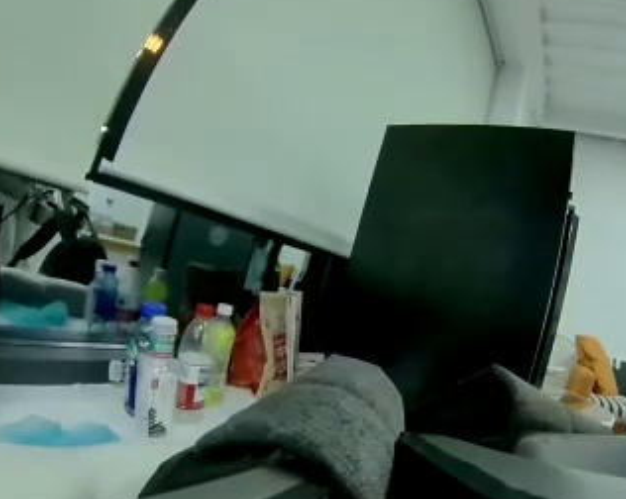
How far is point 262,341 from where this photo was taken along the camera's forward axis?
2.278 ft

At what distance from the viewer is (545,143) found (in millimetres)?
366

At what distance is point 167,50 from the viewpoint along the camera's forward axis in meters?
0.486

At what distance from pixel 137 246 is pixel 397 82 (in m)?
0.996

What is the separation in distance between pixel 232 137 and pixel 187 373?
17.91 inches

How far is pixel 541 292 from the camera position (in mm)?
329

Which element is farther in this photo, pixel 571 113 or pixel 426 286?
pixel 571 113

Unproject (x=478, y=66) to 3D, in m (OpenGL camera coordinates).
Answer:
(0.927, 1.161, -1.517)

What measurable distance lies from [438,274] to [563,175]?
248mm

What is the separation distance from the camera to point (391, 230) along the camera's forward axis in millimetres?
506

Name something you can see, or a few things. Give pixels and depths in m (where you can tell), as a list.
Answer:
- black panel [464,274]: 0.406 m
- grey strap [315,432]

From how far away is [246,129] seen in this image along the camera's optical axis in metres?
0.633

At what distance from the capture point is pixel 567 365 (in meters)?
1.657

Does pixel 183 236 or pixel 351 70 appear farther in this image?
pixel 183 236

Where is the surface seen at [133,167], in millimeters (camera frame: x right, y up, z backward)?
(-304, 140, -495)

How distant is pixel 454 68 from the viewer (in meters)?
1.292

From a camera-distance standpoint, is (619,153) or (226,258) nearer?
(226,258)

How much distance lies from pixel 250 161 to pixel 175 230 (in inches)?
20.56
